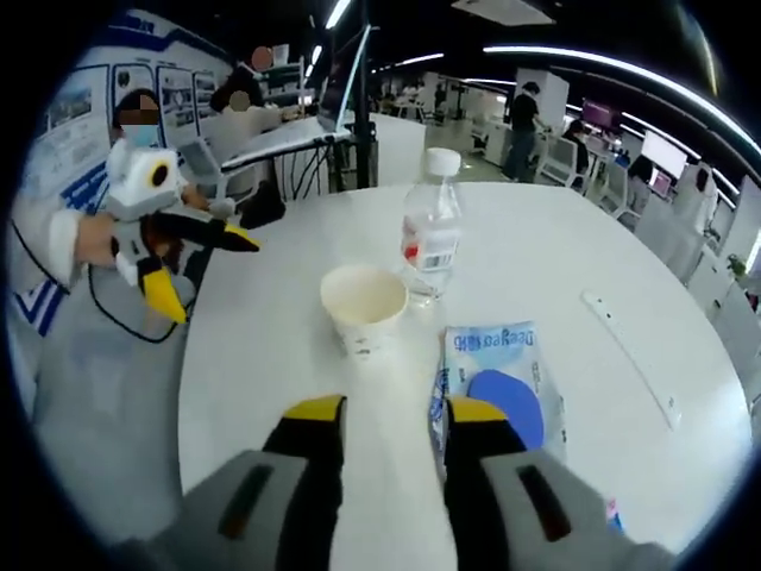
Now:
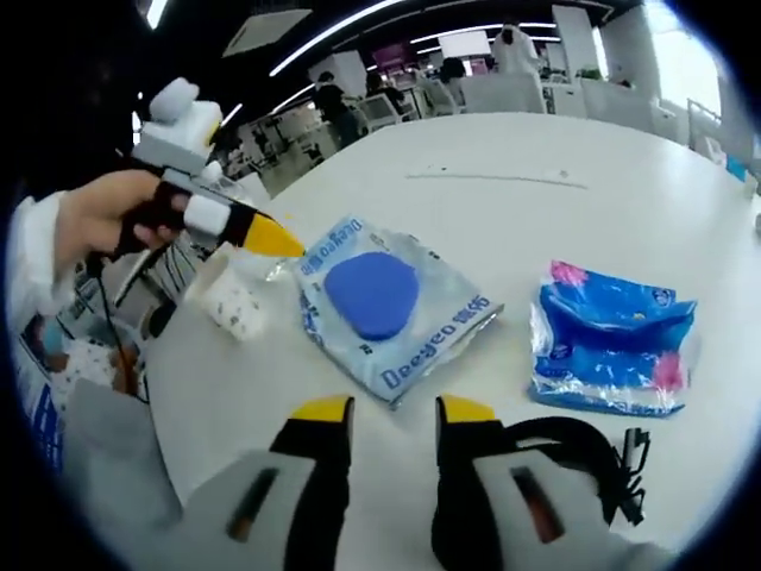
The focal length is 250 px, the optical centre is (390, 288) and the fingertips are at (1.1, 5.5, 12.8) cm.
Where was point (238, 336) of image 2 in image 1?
[350, 350]
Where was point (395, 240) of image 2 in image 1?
[547, 388]
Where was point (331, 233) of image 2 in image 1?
[505, 328]
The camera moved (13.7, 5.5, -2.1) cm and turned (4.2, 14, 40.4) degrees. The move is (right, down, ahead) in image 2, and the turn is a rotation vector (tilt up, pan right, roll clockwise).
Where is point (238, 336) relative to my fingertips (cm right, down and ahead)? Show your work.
In image 1: (350, 350)
Lens distortion: too large to triangulate
Depth by eye: about 23.3 cm
Right of the camera: about -16.7 cm
Down from the camera: about 5.2 cm
Offset = (right, down, depth) - fingertips = (-16.7, 5.2, 23.3) - (1.1, 5.5, 12.8) = (-17.8, -0.3, 10.5) cm
If I closed now, would that point be between the fingertips? no
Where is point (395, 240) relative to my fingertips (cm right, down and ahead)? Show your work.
In image 1: (547, 388)
Lens distortion: too large to triangulate
Depth by eye: about 24.9 cm
Right of the camera = (x - centre x) * depth / focal length = (395 - 390) * 24.9 / 250 = 0.5 cm
Down from the camera = (y - centre y) * depth / focal length = (240 - 288) * 24.9 / 250 = -4.8 cm
Offset = (right, down, depth) - fingertips = (0.5, -4.8, 24.9) - (1.1, 5.5, 12.8) = (-0.6, -10.3, 12.1) cm
If I closed now, would that point be between the fingertips? no
